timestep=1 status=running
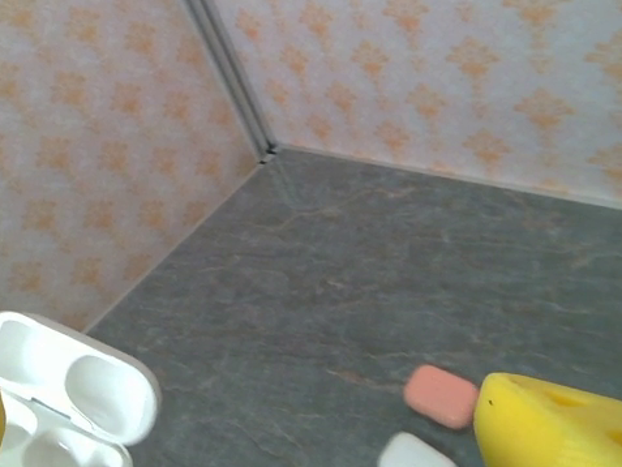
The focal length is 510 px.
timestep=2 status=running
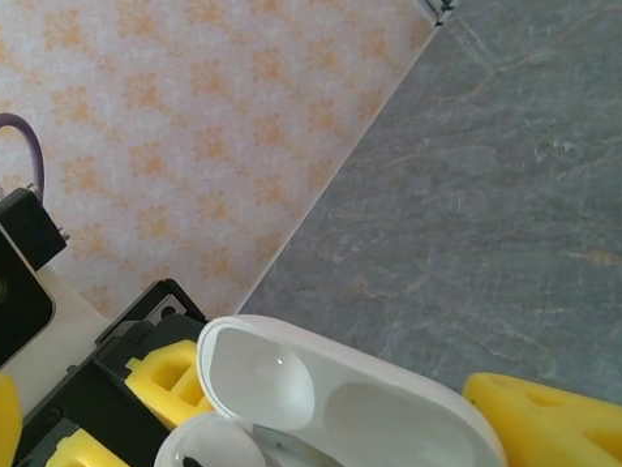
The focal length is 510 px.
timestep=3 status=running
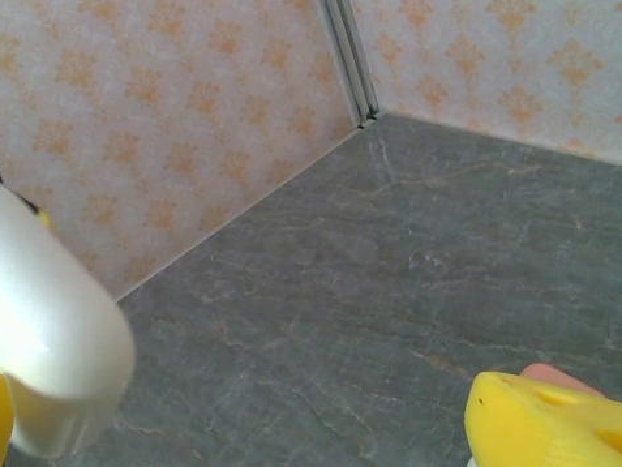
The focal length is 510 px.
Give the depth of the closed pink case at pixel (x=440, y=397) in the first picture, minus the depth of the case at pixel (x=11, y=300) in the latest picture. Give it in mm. 351mm
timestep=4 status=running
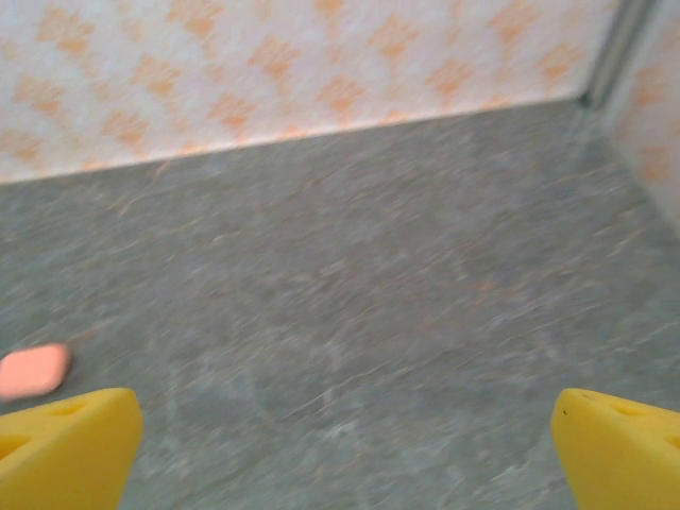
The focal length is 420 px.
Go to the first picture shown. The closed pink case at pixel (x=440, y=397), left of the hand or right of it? right
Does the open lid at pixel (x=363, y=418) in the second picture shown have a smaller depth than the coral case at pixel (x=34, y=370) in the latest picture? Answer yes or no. yes
